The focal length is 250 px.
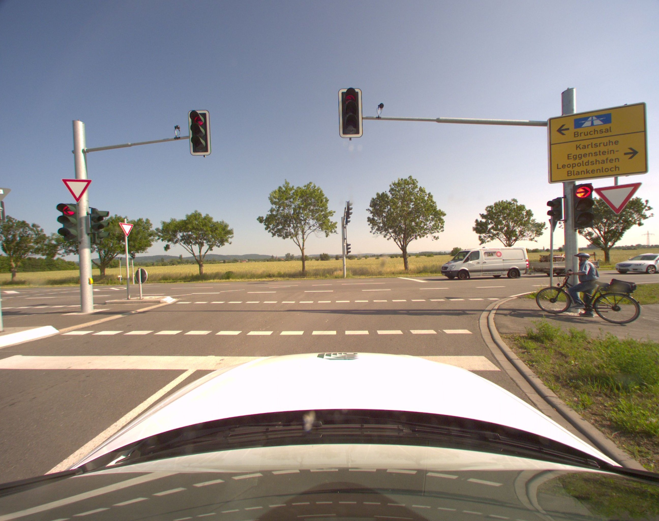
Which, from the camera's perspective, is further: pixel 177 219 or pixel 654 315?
pixel 177 219

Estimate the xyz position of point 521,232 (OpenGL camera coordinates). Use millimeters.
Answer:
(24881, 3424, -32690)

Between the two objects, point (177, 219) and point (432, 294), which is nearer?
point (432, 294)

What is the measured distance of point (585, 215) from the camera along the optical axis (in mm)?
33483

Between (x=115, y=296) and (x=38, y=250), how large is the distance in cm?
3974

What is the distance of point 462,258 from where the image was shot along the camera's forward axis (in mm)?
18037

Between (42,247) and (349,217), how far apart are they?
45.7m

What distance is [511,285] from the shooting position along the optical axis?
1340 cm

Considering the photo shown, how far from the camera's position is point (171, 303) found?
9.75 metres

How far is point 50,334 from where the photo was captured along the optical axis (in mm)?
5412

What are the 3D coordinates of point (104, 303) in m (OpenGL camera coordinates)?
(-8.93, -1.71, -9.59)

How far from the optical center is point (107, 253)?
34.9 m

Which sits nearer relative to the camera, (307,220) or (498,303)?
(498,303)

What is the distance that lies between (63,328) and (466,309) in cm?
1031

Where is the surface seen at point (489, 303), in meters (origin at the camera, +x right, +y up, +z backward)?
(5.10, -1.45, -8.07)

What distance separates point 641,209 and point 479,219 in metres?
18.6

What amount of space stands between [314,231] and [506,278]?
2182cm

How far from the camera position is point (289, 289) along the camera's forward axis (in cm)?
1401

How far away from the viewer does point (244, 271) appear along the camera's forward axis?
40.4 m

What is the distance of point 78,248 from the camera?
3496cm

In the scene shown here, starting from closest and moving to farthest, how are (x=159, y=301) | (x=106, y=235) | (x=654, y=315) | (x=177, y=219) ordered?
(x=654, y=315)
(x=106, y=235)
(x=159, y=301)
(x=177, y=219)

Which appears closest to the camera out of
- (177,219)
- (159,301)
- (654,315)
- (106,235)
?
(654,315)

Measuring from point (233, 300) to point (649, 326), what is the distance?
39.1ft
